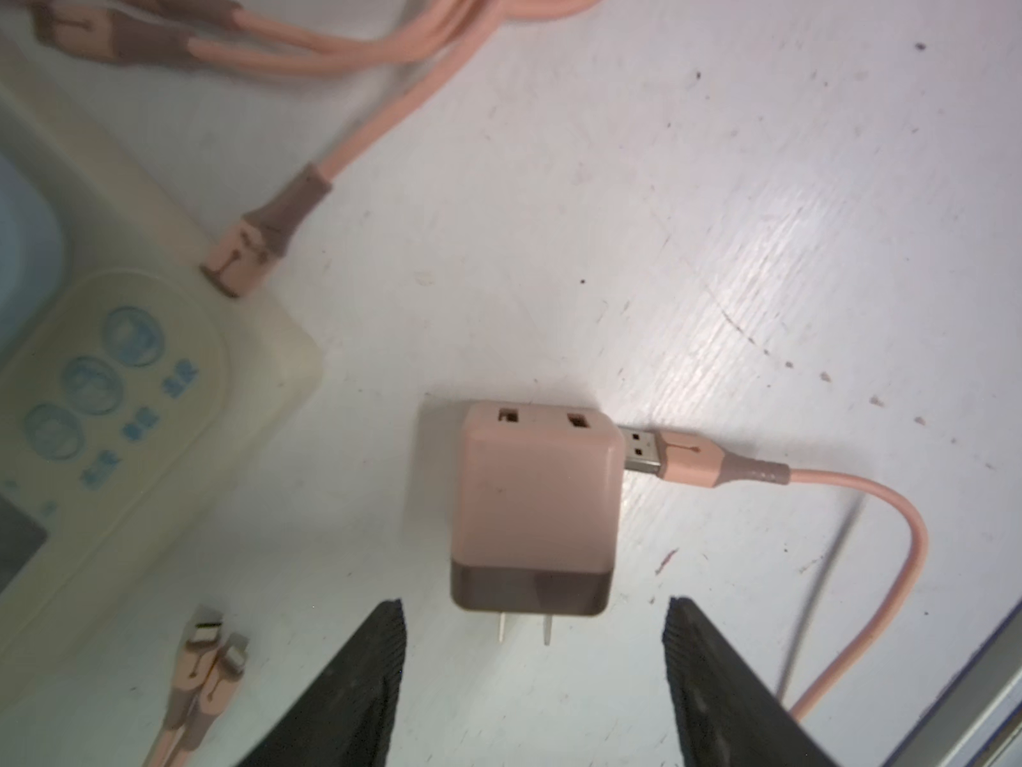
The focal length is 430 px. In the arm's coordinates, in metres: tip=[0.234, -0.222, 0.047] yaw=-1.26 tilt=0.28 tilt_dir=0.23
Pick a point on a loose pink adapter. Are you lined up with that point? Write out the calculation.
Loose pink adapter: pixel (533, 518)
Spot straight below the gripper: (539, 590)
Error right in the picture: about -0.001 m
Error up in the picture: about 0.018 m
Picture right, in the arm's axes = (cos(yaw), sin(yaw)) = (cos(-1.26), sin(-1.26)) = (0.306, -0.952)
Picture up, in the arm's axes = (-sin(yaw), cos(yaw)) = (0.952, 0.306)
Move = error right * picture right + error up * picture up = -0.001 * (0.306, -0.952) + 0.018 * (0.952, 0.306) = (0.017, 0.006) m
Goal = tip + move = (0.234, -0.222) + (0.017, 0.006) = (0.251, -0.216) m
Length of the move = sqrt(0.017^2 + 0.006^2) = 0.018 m
Lined up (within 0.02 m)? 0.018 < 0.02, so yes
